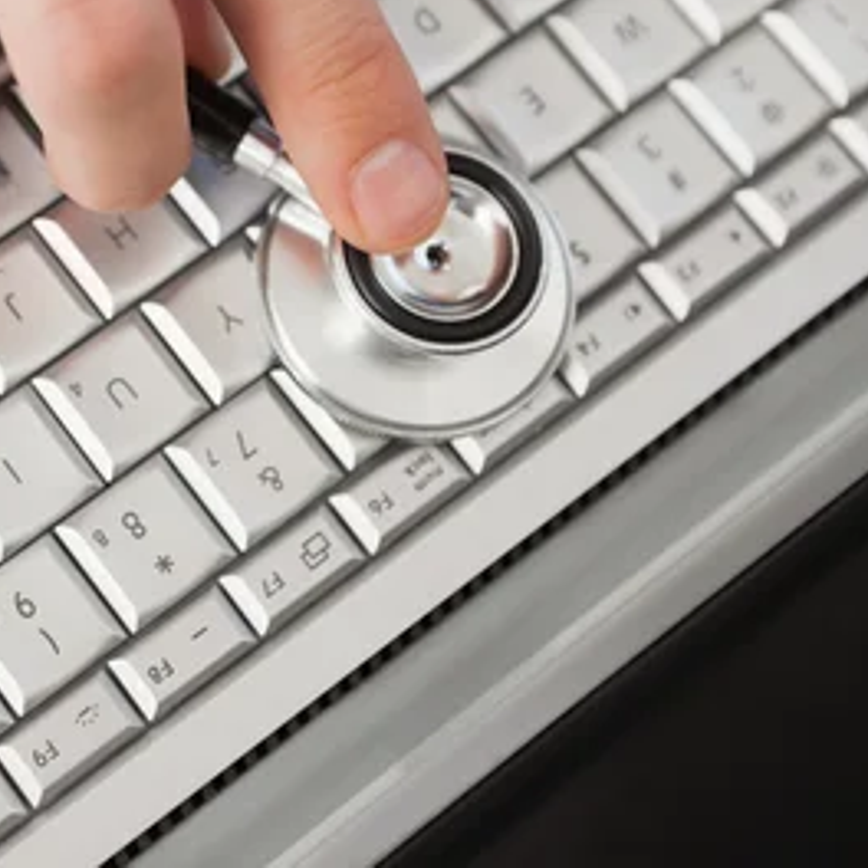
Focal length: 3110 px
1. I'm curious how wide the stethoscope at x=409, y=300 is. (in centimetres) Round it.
4 cm
